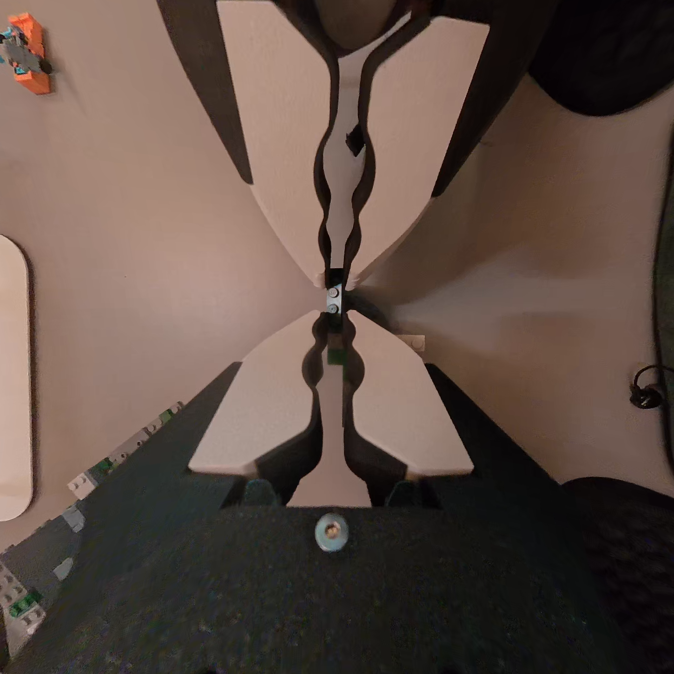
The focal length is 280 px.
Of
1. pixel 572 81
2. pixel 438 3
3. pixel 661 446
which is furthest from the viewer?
pixel 661 446

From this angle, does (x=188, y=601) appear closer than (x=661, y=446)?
Yes

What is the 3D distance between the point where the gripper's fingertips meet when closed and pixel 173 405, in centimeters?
15.8

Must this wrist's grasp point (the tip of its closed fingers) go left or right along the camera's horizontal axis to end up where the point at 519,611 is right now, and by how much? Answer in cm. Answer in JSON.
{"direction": "right", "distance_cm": 2.8}

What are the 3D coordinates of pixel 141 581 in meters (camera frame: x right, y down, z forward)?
(-0.030, 0.037, 0.043)

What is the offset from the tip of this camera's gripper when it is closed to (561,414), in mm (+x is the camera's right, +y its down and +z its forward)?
(162, 64, 58)

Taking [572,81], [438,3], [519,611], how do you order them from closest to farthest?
1. [519,611]
2. [438,3]
3. [572,81]

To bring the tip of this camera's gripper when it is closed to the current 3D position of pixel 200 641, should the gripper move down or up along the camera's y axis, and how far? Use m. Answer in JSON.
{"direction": "down", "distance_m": 0.050}

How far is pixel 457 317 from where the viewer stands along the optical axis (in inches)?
7.91

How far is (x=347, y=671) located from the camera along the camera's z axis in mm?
36

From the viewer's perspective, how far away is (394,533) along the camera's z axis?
49 mm

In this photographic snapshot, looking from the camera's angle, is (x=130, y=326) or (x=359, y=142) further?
(x=130, y=326)

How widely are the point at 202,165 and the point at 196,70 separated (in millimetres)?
152

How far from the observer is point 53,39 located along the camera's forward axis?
20.0cm

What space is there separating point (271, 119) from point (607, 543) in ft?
0.985

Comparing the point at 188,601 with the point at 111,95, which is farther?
the point at 111,95

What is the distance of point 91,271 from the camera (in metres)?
0.213

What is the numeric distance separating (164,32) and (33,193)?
5.90 inches

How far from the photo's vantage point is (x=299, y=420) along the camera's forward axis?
0.242ft

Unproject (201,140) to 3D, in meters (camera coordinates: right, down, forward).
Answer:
(-0.096, -0.140, 0.201)

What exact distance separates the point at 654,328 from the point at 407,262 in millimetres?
174

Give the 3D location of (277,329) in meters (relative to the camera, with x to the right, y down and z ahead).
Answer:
(-0.044, -0.006, 0.209)

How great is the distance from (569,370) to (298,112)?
8.98 inches

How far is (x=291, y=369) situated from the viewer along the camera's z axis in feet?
0.300

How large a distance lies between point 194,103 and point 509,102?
21.5 cm

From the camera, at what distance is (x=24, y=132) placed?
0.207 metres

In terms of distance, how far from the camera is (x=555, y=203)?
0.191 m
